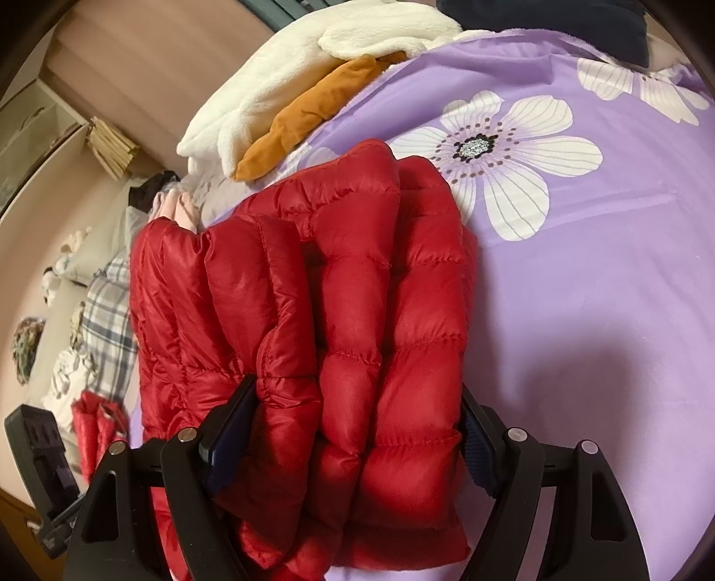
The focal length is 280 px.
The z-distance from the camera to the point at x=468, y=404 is 87 mm.
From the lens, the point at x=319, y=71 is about 301 mm away.
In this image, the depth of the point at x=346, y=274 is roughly 103 mm.
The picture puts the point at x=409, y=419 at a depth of 84 mm.
